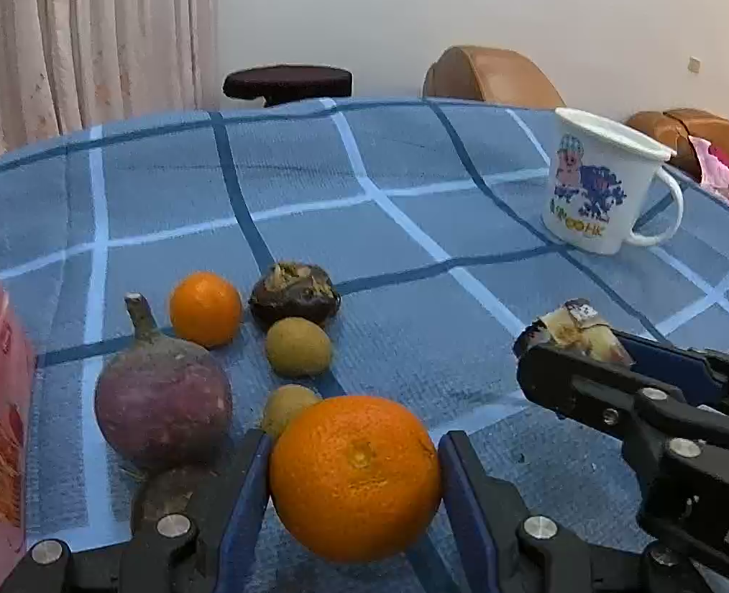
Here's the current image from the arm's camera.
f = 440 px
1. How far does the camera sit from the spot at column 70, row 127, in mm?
Approx. 1137 mm.
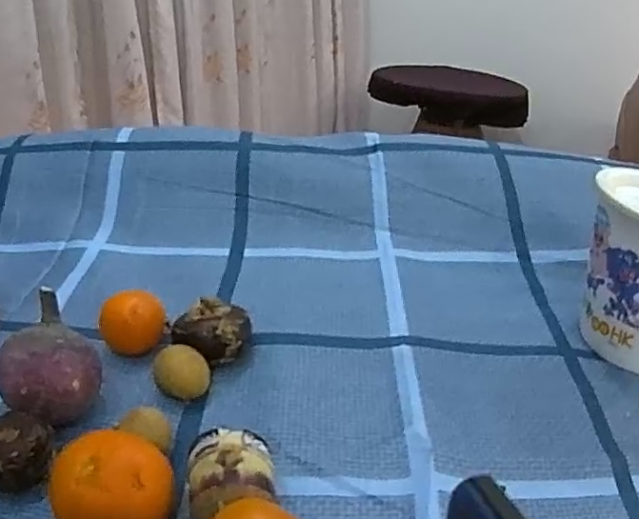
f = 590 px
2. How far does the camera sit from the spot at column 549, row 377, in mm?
Approx. 301 mm.
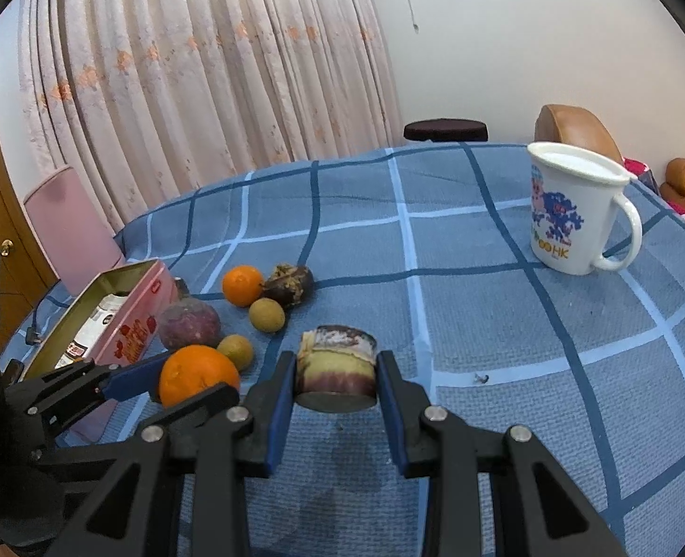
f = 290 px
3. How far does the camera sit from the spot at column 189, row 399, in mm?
Approx. 105 mm.
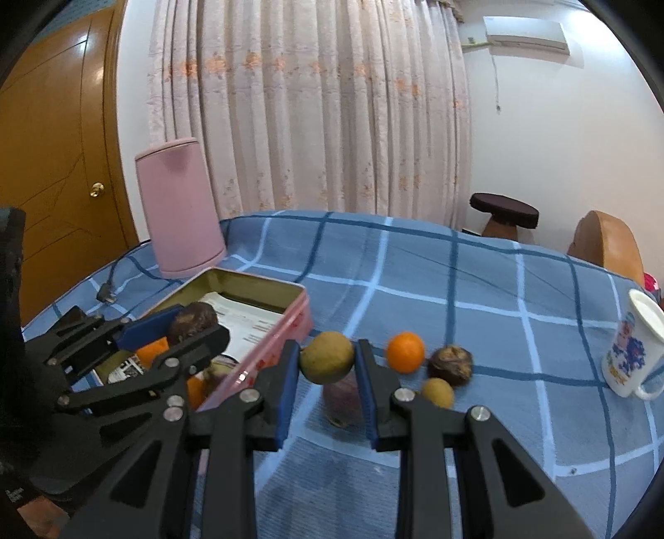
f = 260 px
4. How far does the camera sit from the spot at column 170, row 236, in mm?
Approx. 353 mm.
